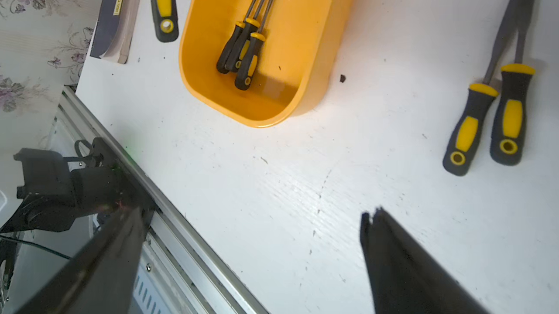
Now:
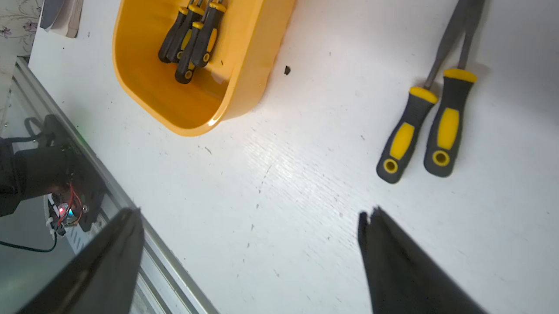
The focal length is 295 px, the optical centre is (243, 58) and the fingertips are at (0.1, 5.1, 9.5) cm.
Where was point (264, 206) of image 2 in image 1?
[326, 211]
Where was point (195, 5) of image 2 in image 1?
[251, 18]
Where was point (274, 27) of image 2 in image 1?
[334, 36]
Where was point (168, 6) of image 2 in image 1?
[224, 22]
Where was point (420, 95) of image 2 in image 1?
[480, 90]
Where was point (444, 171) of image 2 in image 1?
[512, 159]
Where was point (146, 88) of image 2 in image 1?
[210, 92]
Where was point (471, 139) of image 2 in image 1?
[536, 127]
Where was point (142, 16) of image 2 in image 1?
[204, 29]
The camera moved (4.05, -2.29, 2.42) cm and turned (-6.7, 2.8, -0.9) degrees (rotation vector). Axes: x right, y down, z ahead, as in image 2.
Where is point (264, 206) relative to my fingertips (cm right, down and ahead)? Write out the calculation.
In image 1: (326, 211)
Lens distortion: small
Without the rotation = (326, 211) rotated by (6.7, -2.8, 0.9) degrees = (305, 169)
Disparity in x = 305 − 264 = 41 px
Pixels from centre = 305 − 243 = 62 px
Depth = (focal length × move right − pixels from centre × move ahead) ÷ disparity = (295 × 4.05 − 62 × 2.42) ÷ 41 = (1194.75 − 150.04) ÷ 41 = 1044.71 ÷ 41 = 25.5 cm
Right of the camera ≈ 1.9 cm
Down from the camera ≈ 11.9 cm
Offset = (right, down, depth) − fingertips = (1.9, 11.9, 25.5) − (0.1, 5.1, 9.5) = (1.8, 6.8, 16.0) cm
If I closed now, would that point be between the fingertips? no
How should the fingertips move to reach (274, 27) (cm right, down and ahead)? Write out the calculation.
In image 1: (334, 36)
Lens distortion: small
Without the rotation = (334, 36) rotated by (6.7, -2.8, 0.9) degrees = (320, 3)
Disparity in x = 320 − 274 = 46 px
Pixels from centre = 320 − 243 = 77 px
Depth = (focal length × move right − pixels from centre × move ahead) ÷ disparity = (295 × 4.05 − 77 × 2.42) ÷ 46 = (1194.75 − 186.34) ÷ 46 = 1008.41 ÷ 46 = 21.9 cm
Right of the camera ≈ 2.3 cm
Down from the camera ≈ -2.1 cm
Offset = (right, down, depth) − fingertips = (2.3, -2.1, 21.9) − (0.1, 5.1, 9.5) = (2.2, -7.2, 12.4) cm
If I closed now, would that point be between the fingertips? no
